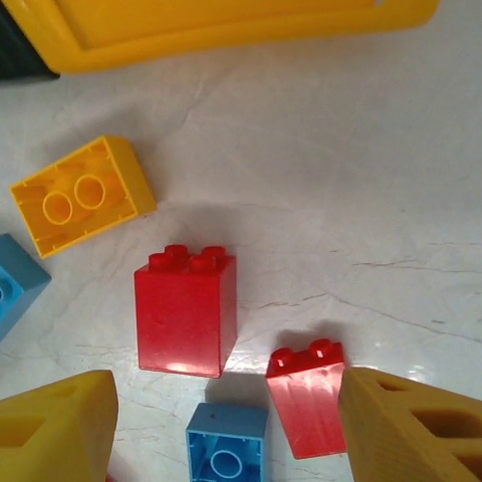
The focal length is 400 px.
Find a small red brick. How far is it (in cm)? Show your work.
Location: (307, 397)
Opposite edges: (302, 351), (323, 456)
Apparent span = sqrt((323 - 302)^2 + (456 - 351)^2) = 107 px
Real span ≈ 4.2 cm
Distance = focal length * real span / apparent span = 400 * 4.2 / 107 = 15.7 cm
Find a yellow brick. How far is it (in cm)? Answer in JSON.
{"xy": [85, 194], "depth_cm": 15.2}
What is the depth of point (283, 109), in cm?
14.9
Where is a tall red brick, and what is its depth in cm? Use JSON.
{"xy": [186, 314], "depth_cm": 13.9}
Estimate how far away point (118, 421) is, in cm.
19.4
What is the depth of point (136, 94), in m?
0.160
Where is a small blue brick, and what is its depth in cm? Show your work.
Location: (225, 446)
Opposite edges: (187, 442), (267, 442)
Apparent span = 267 - 187 = 80 px
Real span ≈ 3.3 cm
Distance = focal length * real span / apparent span = 400 * 3.3 / 80 = 16.5 cm
